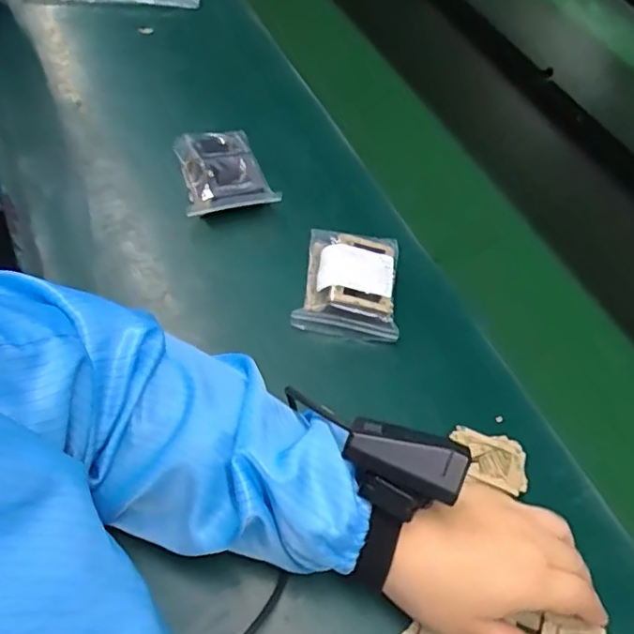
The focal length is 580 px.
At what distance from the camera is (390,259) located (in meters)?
0.53

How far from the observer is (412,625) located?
1.231 ft

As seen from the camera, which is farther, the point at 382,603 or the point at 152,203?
the point at 152,203

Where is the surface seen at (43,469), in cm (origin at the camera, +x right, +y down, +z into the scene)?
(-10.9, 6.1, 23.3)

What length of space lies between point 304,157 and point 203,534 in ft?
1.27

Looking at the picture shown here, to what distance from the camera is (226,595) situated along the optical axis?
383 mm

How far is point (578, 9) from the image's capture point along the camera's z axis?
1.07 meters

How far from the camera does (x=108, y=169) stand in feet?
2.10

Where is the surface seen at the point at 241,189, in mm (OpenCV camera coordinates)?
(-72, -122, 558)

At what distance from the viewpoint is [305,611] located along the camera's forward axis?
381mm

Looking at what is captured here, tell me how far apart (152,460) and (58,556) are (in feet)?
0.41

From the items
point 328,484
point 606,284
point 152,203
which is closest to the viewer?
point 328,484

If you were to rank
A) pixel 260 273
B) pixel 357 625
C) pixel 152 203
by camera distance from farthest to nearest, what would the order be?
pixel 152 203, pixel 260 273, pixel 357 625

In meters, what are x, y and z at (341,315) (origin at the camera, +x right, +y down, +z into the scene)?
(0.021, -0.001, 0.492)

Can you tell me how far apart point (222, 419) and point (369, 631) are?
0.17m

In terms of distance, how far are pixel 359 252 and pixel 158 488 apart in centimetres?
27.2

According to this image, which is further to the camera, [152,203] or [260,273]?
[152,203]

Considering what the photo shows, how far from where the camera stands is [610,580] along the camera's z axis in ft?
1.31

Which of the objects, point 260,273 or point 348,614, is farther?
point 260,273

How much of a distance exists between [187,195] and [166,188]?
0.092ft

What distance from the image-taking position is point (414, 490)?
331 millimetres

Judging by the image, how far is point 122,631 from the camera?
0.771ft

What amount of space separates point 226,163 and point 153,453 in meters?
0.32
